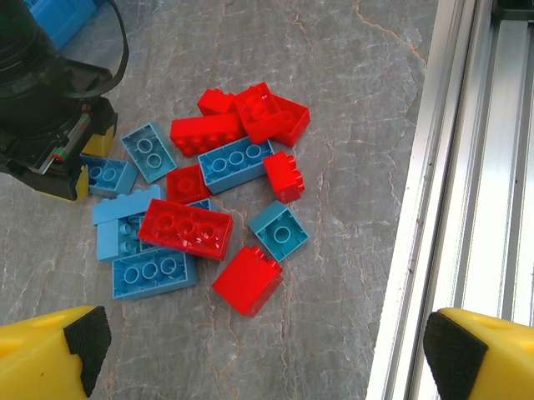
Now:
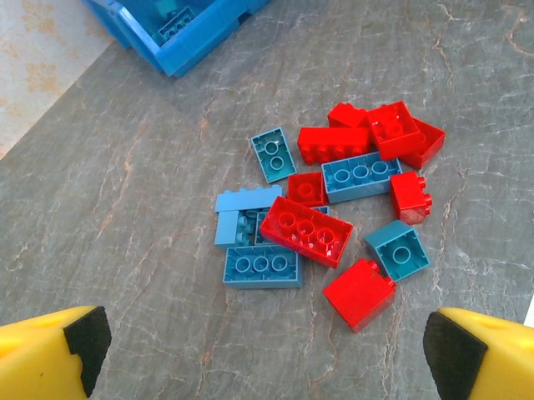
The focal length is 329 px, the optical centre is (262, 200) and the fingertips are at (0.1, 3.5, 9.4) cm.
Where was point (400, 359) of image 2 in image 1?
[295, 331]
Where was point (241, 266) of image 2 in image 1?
[130, 276]
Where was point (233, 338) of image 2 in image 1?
[135, 352]
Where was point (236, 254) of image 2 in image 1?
[124, 265]
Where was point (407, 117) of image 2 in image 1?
[270, 97]
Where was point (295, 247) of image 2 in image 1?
[179, 248]
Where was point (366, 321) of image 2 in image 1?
[260, 303]
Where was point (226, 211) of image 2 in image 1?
[105, 222]
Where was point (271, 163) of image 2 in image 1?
[148, 162]
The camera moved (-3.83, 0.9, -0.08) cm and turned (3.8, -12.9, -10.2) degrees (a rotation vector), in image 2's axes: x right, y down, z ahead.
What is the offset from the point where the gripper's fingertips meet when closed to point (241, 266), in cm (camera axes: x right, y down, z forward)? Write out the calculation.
Match in image 1: (130, 276)
Lens distortion: small
Corrected for the turn = (130, 276) rotated by (-3.8, 12.9, 10.2) degrees = (196, 276)
Shift in x = 196 - 241 = -45 px
Pixels from centre = 196 - 262 = -66 px
Depth = (focal length * move right - pixels from centre * move ahead) / shift = (329 * (-3.83) - (-66) * (-0.08)) / (-45) = (-1260.07 - 5.28) / (-45) = -1265.35 / (-45) = 28.1 cm
Right of the camera = (x - centre x) * depth / focal length = (241 - 262) * 28.1 / 329 = -1.8 cm
Down from the camera = (y - centre y) * depth / focal length = (266 - 200) * 28.1 / 329 = 5.6 cm
From the fingertips = (right, down, depth) - fingertips = (-1.8, 5.6, 28.1) - (0.1, 3.5, 9.4) = (-1.9, 2.1, 18.7) cm
Between the fingers? no
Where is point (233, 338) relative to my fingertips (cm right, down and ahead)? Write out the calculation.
Match in image 1: (135, 352)
Lens distortion: small
Corrected for the turn = (135, 352) rotated by (-3.8, 12.9, 10.2) degrees = (186, 350)
Shift in x = 186 - 233 = -47 px
Pixels from centre = 186 - 262 = -76 px
Depth = (focal length * move right - pixels from centre * move ahead) / shift = (329 * (-3.83) - (-76) * (-0.08)) / (-47) = (-1260.07 - 6.08) / (-47) = -1266.15 / (-47) = 26.9 cm
Right of the camera = (x - centre x) * depth / focal length = (233 - 262) * 26.9 / 329 = -2.4 cm
Down from the camera = (y - centre y) * depth / focal length = (338 - 200) * 26.9 / 329 = 11.3 cm
From the fingertips = (right, down, depth) - fingertips = (-2.4, 11.3, 26.9) - (0.1, 3.5, 9.4) = (-2.5, 7.8, 17.5) cm
Between the fingers? no
